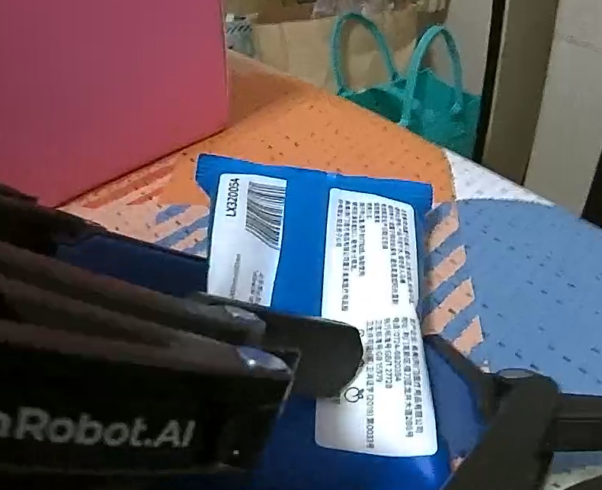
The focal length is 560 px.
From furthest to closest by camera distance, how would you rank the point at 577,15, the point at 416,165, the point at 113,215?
the point at 577,15, the point at 416,165, the point at 113,215

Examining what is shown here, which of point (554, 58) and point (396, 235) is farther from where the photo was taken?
point (554, 58)

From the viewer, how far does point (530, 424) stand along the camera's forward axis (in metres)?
0.081

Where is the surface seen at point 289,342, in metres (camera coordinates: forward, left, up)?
(0.118, 0.002, -0.020)

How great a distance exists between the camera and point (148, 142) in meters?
0.240

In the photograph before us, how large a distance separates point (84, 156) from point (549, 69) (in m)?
0.852

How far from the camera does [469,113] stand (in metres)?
0.921

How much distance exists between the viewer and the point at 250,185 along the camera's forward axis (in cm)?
17.5

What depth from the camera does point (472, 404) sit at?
110 millimetres

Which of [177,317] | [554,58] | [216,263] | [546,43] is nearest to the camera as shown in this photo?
[177,317]

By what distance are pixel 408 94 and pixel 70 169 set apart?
70.9 centimetres

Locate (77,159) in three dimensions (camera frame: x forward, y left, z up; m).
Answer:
(0.219, 0.092, 0.034)

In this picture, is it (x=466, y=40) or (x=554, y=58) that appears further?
(x=466, y=40)

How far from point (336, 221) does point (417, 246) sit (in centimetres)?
2.7

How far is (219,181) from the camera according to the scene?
179 mm

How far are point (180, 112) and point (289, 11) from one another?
96.0 cm

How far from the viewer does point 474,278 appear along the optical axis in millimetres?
190

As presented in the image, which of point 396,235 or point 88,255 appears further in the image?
point 396,235

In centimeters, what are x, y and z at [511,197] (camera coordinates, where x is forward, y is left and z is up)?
(22.6, -8.8, 1.9)

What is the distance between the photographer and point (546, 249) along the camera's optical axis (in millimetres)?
200

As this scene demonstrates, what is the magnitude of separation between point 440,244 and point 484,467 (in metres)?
0.140

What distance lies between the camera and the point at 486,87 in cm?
74.1

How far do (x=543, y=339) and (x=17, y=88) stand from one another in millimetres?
201
